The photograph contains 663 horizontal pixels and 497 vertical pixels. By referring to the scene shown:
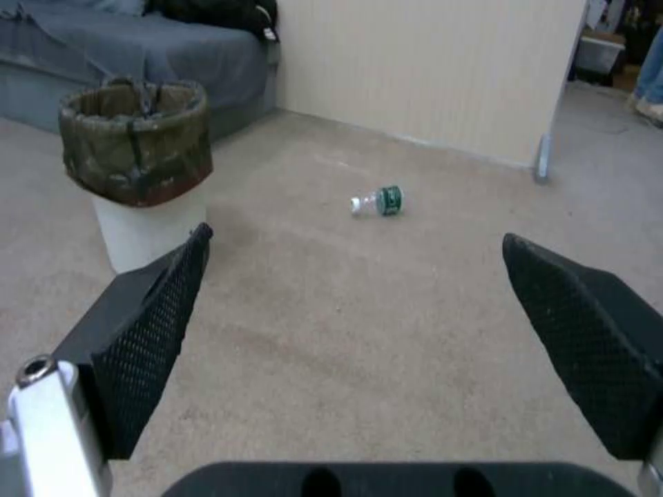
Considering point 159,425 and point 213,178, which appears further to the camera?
point 213,178

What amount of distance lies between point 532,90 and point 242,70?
1.135 meters

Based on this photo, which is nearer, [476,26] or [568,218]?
[568,218]

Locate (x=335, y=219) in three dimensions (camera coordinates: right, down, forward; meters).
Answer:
(0.005, -0.068, 0.946)

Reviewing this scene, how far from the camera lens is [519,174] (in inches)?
52.73

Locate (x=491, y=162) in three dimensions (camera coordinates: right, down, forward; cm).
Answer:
(65.7, -28.0, 140.9)

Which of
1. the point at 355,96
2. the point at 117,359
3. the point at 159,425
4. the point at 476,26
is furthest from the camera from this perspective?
the point at 355,96

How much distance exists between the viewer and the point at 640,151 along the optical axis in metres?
1.753

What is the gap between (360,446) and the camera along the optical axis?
1.550ft

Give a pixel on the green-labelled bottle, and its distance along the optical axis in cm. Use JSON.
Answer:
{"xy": [378, 201], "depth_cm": 97.2}

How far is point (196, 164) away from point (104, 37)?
653mm

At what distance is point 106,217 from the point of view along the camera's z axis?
0.625m

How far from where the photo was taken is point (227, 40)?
1236mm

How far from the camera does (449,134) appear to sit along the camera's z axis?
1478 mm

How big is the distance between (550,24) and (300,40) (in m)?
1.012

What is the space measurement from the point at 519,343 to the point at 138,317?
2.323ft

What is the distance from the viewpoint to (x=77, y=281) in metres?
0.675

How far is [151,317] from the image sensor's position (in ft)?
0.247
